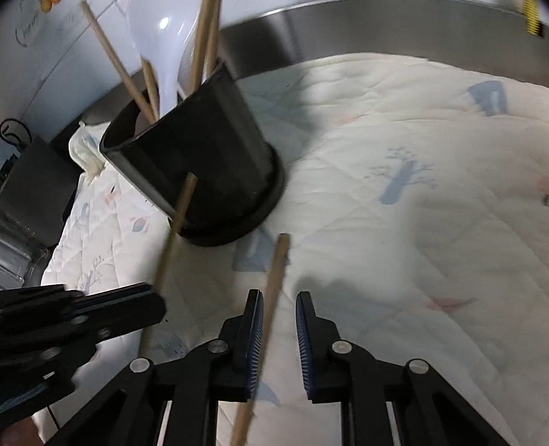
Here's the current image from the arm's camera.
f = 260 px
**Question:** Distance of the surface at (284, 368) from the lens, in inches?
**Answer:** The depth is 5.2 in.

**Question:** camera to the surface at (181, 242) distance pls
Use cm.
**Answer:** Roughly 21.4 cm.

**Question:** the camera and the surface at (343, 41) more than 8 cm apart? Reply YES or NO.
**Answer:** YES.

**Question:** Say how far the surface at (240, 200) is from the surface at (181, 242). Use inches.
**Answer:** About 3.0 in apart.

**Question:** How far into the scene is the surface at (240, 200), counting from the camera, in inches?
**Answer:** It's 7.0 in away.

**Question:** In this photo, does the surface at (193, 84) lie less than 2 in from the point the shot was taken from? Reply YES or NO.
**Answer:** NO.

